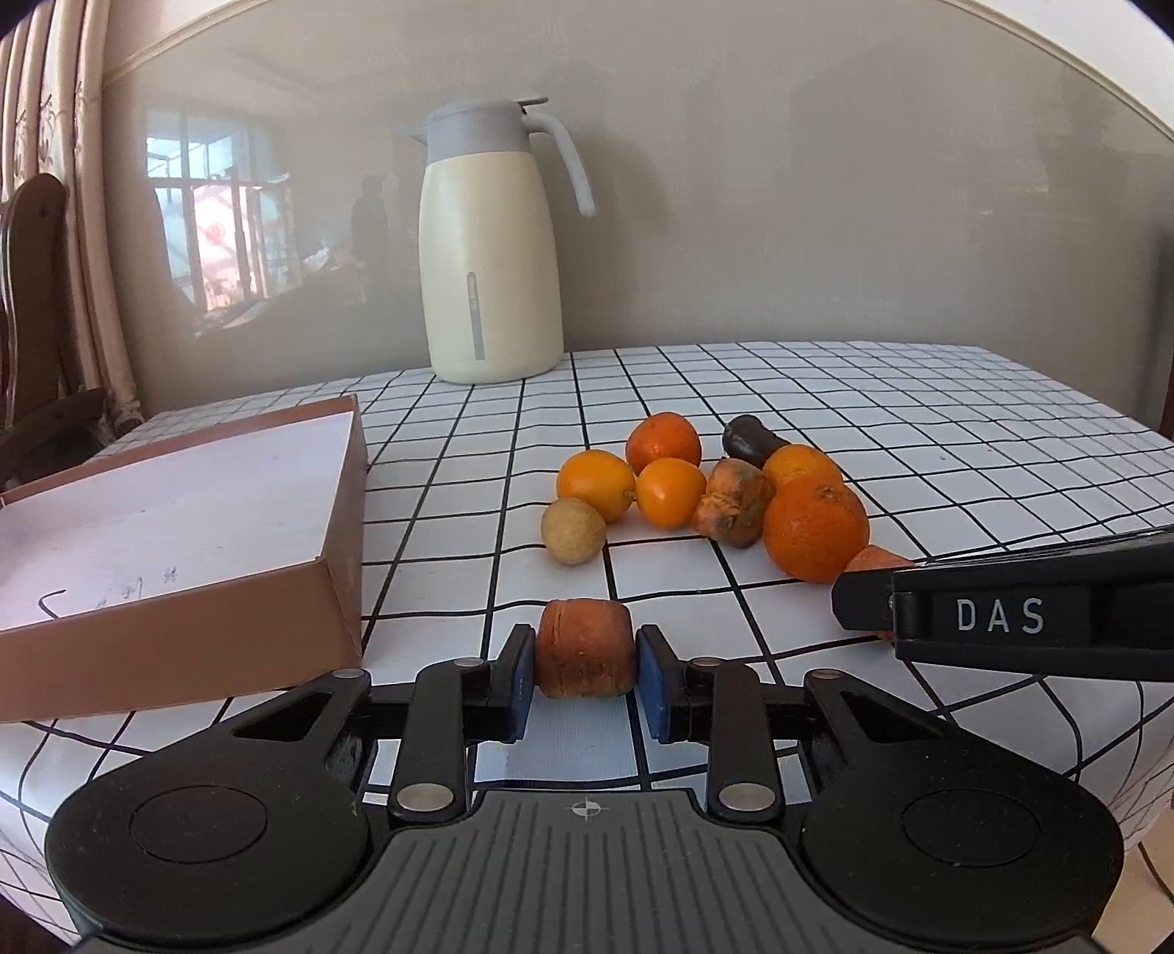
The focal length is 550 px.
- Is it the shrivelled fruit at (734, 503) or the cream thermos jug that's closer to the camera?
- the shrivelled fruit
- To grasp the tan round fruit at (573, 530), what opening width is needed? Give it in mm.
- 26 mm
- In terms of distance to the camera, which is greater: the tan round fruit at (573, 530) or the open brown box?
- the open brown box
